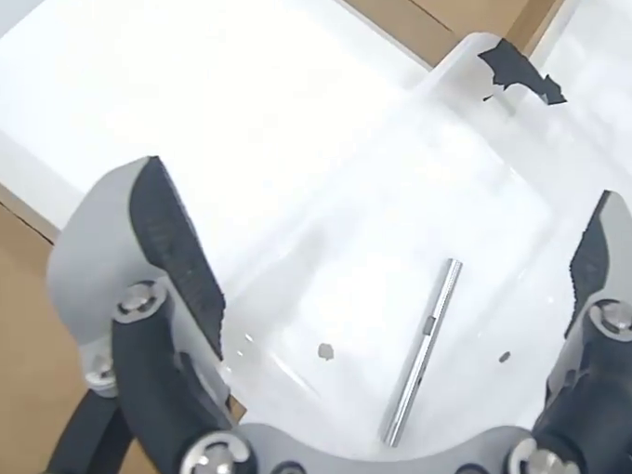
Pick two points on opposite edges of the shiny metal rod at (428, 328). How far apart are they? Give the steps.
Actual size ≈ 15.8 cm
Edge pixels: (386, 444), (454, 258)
Size in the image = √((454 - 386)² + (444 - 258)²) = 198 px
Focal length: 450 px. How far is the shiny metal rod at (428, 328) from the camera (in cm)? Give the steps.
Depth = focal length · actual size / size in the image = 450 · 15.8 / 198 = 35.9 cm
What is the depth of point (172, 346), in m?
0.08
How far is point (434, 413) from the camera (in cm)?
36.3
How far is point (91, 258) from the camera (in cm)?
9.1
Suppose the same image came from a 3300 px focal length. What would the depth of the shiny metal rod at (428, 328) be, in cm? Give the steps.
Depth = focal length · actual size / size in the image = 3300 · 15.8 / 198 = 263.3 cm
